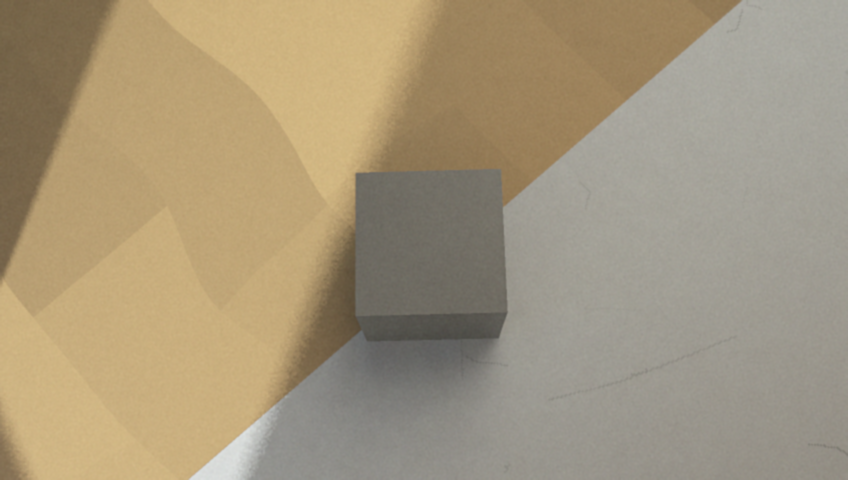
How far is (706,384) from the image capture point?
28.6 cm

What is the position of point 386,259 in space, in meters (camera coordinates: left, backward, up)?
(0.010, -0.256, -0.005)

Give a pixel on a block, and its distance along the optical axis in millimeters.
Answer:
(430, 255), 256 millimeters

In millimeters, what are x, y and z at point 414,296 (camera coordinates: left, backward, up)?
(3, -253, -15)

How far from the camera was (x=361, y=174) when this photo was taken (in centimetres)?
26.3

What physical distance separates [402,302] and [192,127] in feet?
0.346

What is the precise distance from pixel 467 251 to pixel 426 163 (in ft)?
0.191

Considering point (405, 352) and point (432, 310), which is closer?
point (432, 310)

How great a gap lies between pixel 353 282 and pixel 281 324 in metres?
0.026

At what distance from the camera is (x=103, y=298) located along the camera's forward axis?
0.296 m

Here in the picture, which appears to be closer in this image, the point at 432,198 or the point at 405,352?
the point at 432,198

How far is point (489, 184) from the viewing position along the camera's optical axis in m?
0.261

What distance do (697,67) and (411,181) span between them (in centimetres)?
11.4

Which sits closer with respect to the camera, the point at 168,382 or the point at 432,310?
the point at 432,310

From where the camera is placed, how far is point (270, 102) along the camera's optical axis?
12.33 inches

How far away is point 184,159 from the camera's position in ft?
1.012

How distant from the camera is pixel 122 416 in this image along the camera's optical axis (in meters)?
0.286

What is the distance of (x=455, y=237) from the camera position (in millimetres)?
258
